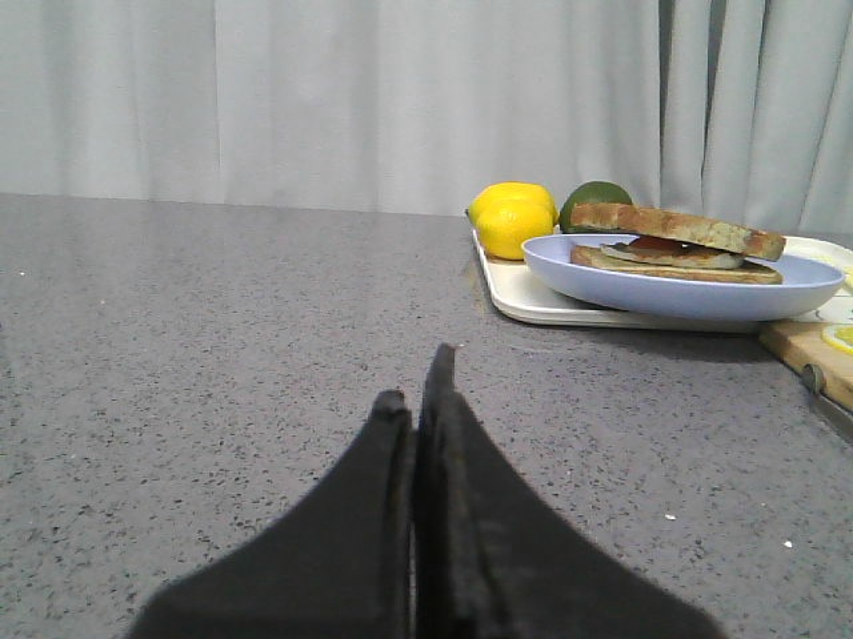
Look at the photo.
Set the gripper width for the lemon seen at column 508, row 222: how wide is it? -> Approximately 6.8 cm
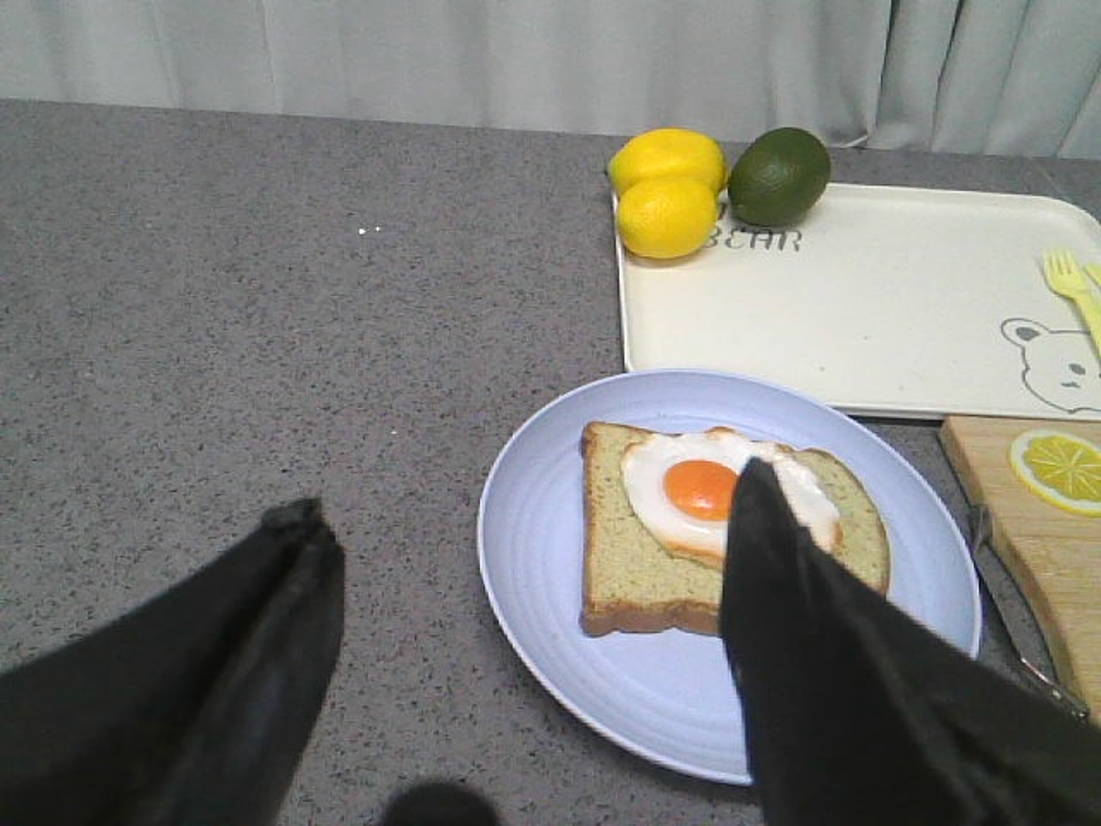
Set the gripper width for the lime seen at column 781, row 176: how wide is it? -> Approximately 7.9 cm
